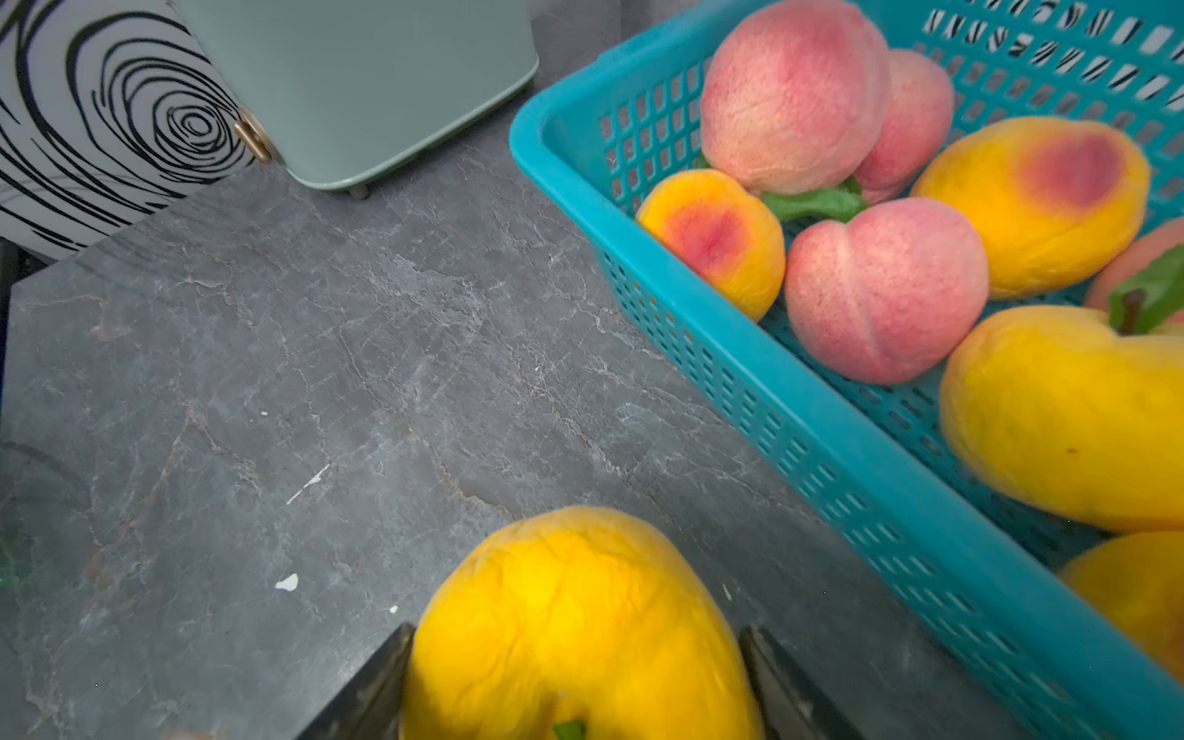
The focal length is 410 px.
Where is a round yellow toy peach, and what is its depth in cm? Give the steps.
Location: (571, 577)
Endpoints: (420, 623), (727, 623)
Apparent size = 727 - 420 = 307 px
Actual size ≈ 6.1 cm
Distance = focal length × actual size / apparent size = 410 × 6.1 / 307 = 8.1 cm
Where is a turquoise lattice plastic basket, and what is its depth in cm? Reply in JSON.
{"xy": [788, 411], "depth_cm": 9.5}
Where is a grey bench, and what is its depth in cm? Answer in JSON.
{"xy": [287, 358], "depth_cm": 26.4}
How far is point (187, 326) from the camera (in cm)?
29.0
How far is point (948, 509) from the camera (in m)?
0.081
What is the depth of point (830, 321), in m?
0.174
